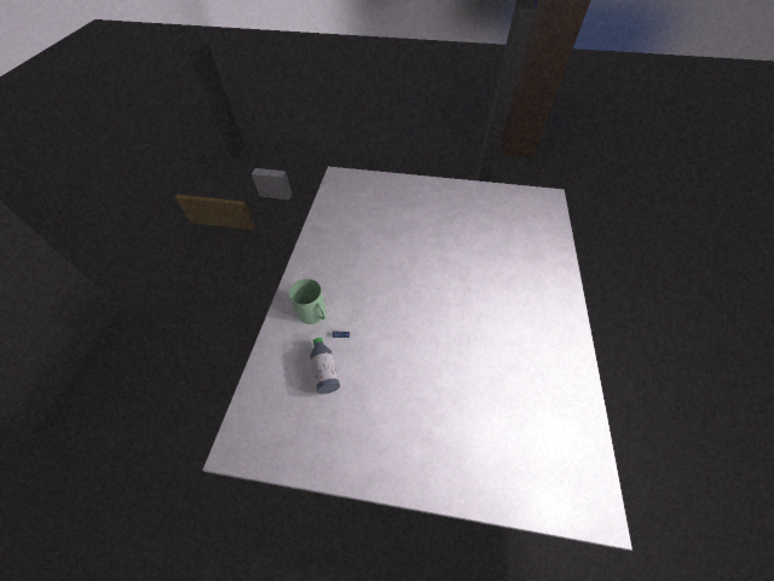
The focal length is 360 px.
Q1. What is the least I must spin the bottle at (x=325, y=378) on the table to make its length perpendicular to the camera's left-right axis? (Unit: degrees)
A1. Around 17°

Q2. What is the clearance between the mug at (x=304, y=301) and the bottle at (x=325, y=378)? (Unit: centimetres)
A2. Around 6.6 cm

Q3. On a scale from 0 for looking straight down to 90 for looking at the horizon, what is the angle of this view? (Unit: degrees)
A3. Around 35°

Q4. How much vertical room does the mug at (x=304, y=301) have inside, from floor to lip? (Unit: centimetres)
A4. Around 11.8 cm

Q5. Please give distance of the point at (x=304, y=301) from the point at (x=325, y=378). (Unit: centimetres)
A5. Around 31.8 cm

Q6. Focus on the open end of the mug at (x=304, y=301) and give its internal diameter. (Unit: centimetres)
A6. Around 9.6 cm

